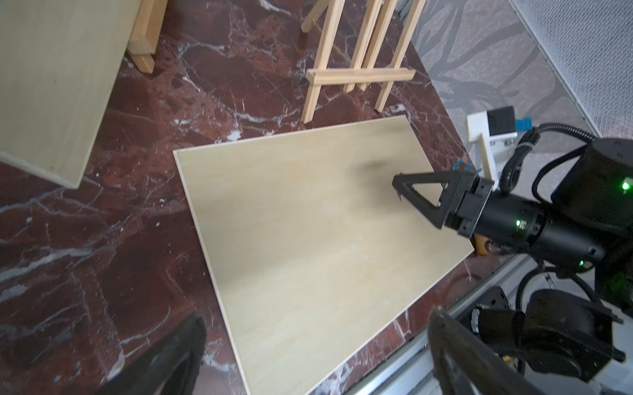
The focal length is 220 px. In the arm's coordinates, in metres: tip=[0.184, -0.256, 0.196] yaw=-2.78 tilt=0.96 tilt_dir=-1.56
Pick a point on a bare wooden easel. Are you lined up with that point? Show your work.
Bare wooden easel: at (361, 74)
Where the gripper would land if it went straight down: (243, 308)
Offset right in the picture ~ 0.122 m
Offset up in the picture ~ 0.303 m
Picture right, in the arm's axes = (cos(yaw), sin(yaw)) = (cos(-2.78), sin(-2.78)) = (-0.935, -0.354)
Picture up, in the arm's axes = (-sin(yaw), cos(yaw)) = (0.354, -0.935)
Move = offset right * picture right + offset up * picture up = 0.122 * (-0.935, -0.354) + 0.303 * (0.354, -0.935) = (-0.007, -0.326) m
New position = tip + move = (0.184, -0.256) + (-0.007, -0.326) = (0.177, -0.582) m
Distance to move = sqrt((-0.007)**2 + (-0.326)**2) = 0.326 m
Lined up (within 0.02 m)? 0.326 >= 0.02, so no
